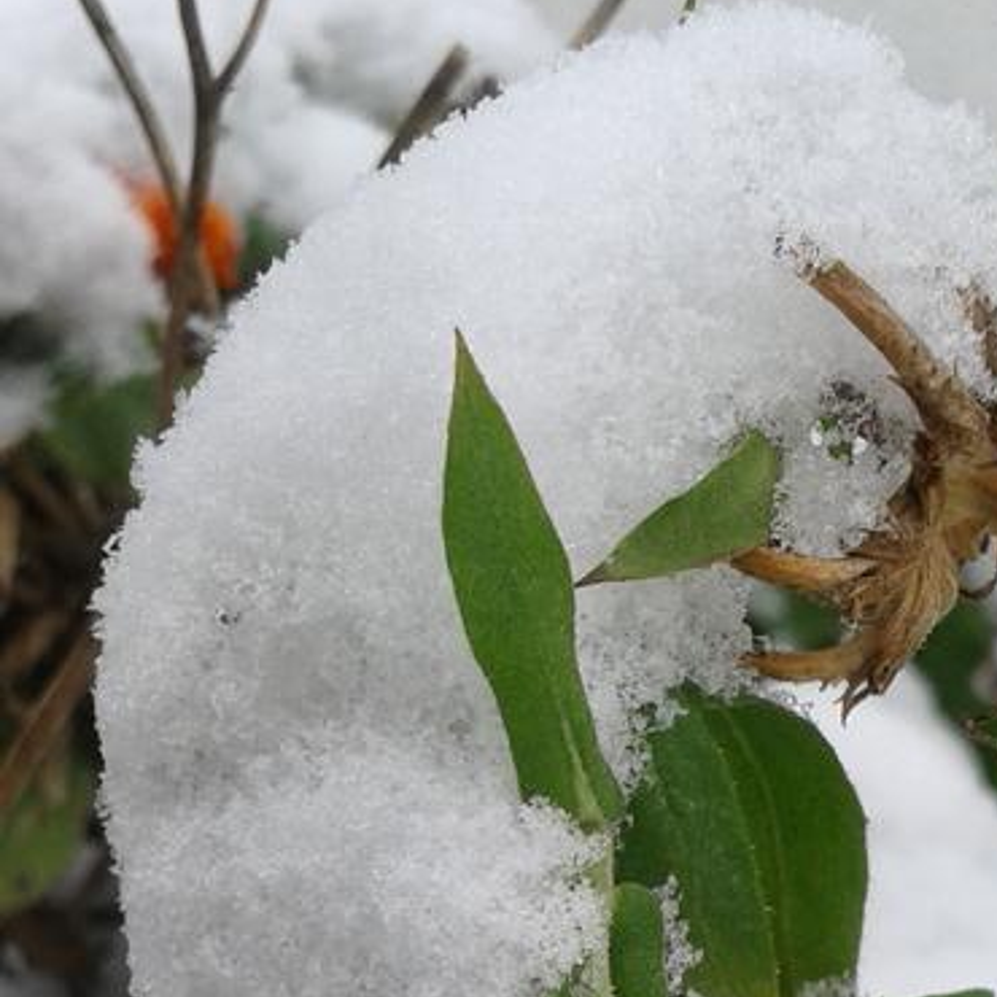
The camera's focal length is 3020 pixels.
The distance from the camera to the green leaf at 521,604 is 0.205 metres.
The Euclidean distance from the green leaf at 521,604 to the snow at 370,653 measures 0.027 metres.
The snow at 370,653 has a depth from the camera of 0.229 metres.
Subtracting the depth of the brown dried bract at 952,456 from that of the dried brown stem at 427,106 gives 0.103 metres.
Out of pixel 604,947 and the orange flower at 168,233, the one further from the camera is the orange flower at 168,233.
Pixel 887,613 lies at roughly 0.221 metres from the camera.
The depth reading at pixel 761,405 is 0.227 metres.
